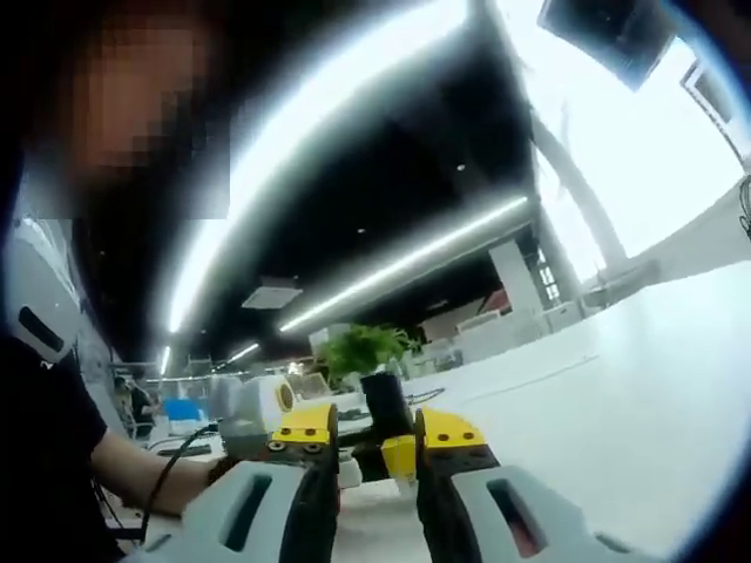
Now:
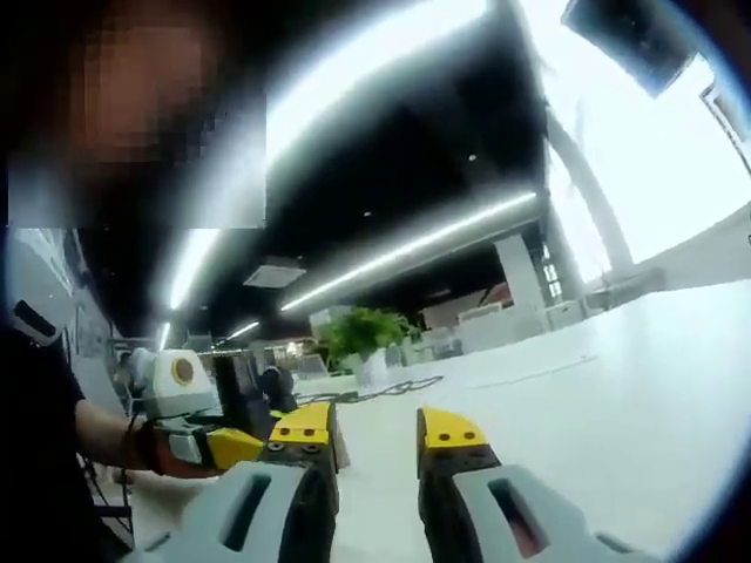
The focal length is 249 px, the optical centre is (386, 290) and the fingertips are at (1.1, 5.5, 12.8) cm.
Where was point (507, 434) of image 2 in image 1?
[508, 439]
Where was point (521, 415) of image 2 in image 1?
[523, 420]
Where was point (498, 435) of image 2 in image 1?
[498, 439]
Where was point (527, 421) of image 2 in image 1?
[528, 426]
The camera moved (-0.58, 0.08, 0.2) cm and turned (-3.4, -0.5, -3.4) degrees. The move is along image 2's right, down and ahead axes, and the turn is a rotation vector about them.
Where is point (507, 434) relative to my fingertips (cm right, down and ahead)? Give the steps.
In image 1: (508, 439)
Lens distortion: too large to triangulate
Depth: about 22.4 cm
Right of the camera: about 13.8 cm
Down from the camera: about 16.5 cm
Offset = (right, down, depth) - fingertips = (13.8, 16.5, 22.4) - (1.1, 5.5, 12.8) = (12.7, 11.0, 9.6) cm
Between the fingers? no
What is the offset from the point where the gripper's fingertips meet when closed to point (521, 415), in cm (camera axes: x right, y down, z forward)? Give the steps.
In image 1: (523, 420)
Lens distortion: too large to triangulate
Depth: about 25.8 cm
Right of the camera: about 17.5 cm
Down from the camera: about 16.3 cm
Offset = (right, down, depth) - fingertips = (17.5, 16.3, 25.8) - (1.1, 5.5, 12.8) = (16.4, 10.8, 13.0) cm
Between the fingers? no
